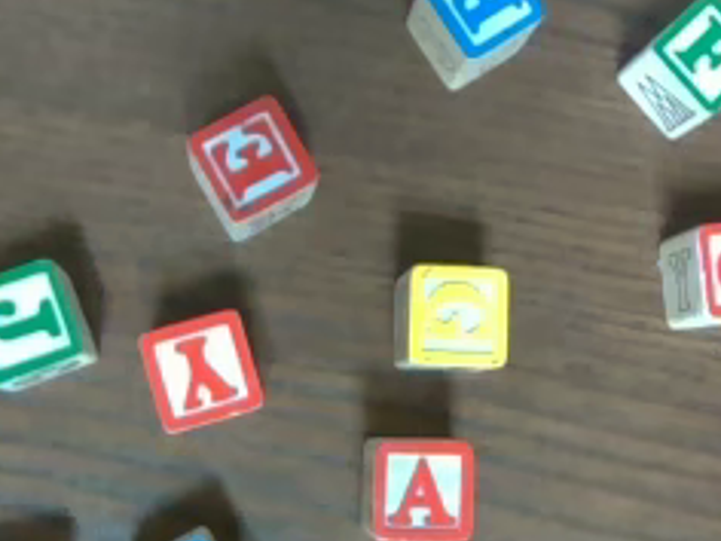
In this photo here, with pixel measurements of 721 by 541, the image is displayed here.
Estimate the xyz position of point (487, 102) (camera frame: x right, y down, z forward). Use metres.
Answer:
(0.043, -0.056, 0.345)

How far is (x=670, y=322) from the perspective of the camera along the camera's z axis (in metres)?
0.339

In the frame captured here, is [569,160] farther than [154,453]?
Yes

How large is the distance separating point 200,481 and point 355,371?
62 millimetres

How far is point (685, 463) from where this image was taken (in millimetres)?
335

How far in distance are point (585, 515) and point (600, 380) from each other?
0.150 feet

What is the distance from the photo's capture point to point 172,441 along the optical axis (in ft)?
1.031

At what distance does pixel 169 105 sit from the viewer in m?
0.331

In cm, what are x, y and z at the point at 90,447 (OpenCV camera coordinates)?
(-8.6, 5.7, 31.1)

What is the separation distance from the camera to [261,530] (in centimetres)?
31.4

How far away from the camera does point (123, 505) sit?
1.015 ft

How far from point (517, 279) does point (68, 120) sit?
156 mm

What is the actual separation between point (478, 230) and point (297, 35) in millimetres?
89

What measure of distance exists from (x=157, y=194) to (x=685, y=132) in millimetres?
182

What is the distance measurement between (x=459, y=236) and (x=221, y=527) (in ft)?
0.406

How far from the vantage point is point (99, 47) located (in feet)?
1.085

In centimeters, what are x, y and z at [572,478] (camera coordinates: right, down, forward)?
(7.1, 7.0, 32.9)

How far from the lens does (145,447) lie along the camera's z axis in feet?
1.027

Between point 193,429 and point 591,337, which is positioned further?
point 591,337

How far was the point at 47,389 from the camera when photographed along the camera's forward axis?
312 millimetres
